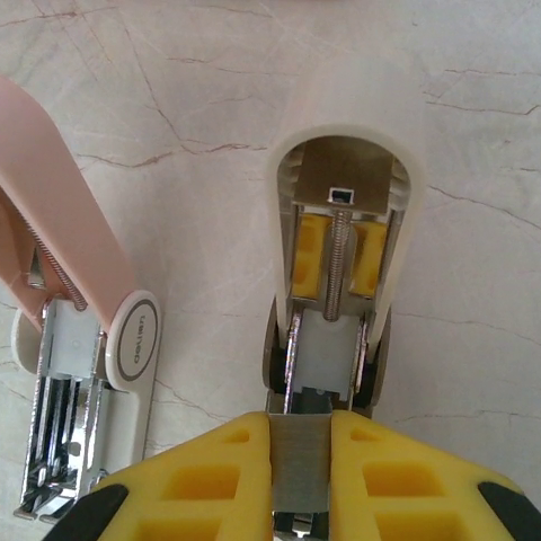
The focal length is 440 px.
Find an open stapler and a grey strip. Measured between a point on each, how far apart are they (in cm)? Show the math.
Open stapler: pixel (82, 372), depth ~ 10.8 cm
Grey strip: pixel (301, 473), depth ~ 8.8 cm
Gap across the image ~ 5.5 cm
Depth gap = 10.8 - 8.8 = 2.0 cm
Total distance = sqrt(gap across the image**2 + depth gap**2) = sqrt(5.5**2 + 2.0**2) = 5.9 cm
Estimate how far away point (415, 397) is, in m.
0.12
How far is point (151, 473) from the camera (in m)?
0.07
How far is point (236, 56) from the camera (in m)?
0.13
